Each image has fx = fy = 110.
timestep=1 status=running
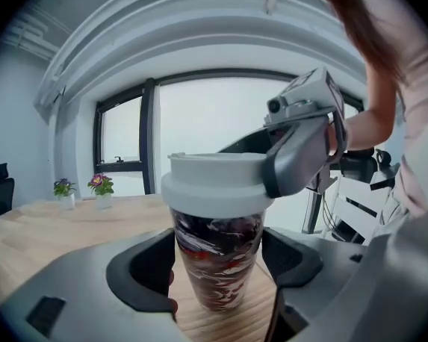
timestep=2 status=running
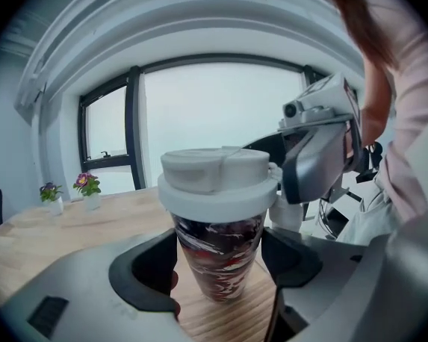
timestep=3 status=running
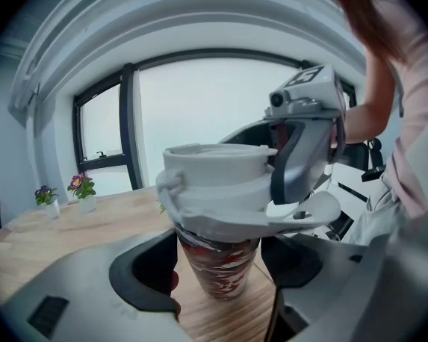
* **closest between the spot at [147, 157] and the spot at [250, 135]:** the spot at [250, 135]
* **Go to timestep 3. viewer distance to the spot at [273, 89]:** 0.817 meters
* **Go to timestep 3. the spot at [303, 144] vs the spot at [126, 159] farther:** the spot at [126, 159]
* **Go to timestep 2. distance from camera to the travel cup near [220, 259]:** 0.088 meters
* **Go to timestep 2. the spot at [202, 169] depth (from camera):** 0.071 meters
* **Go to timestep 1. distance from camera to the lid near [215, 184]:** 0.067 meters
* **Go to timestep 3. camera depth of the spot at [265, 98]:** 0.843 meters
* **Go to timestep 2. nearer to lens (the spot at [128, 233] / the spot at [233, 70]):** the spot at [128, 233]
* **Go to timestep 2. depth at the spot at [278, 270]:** 0.077 meters
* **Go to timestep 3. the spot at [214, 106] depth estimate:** 0.873 meters
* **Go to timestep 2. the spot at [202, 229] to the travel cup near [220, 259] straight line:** 0.042 meters
